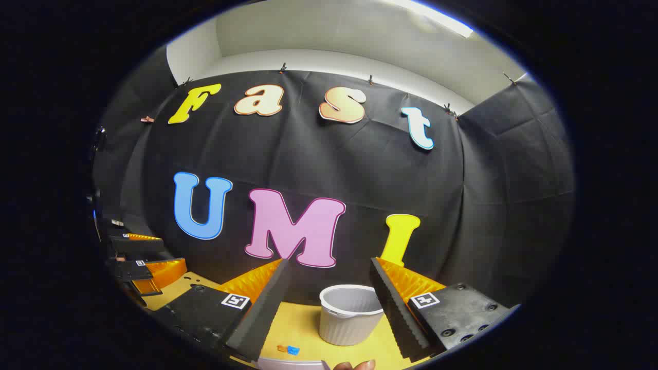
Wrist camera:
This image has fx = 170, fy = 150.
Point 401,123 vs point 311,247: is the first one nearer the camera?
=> no
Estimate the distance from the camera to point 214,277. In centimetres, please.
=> Somewhere near 43.8 cm.
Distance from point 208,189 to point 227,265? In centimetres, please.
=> It comes to 31.2 cm.
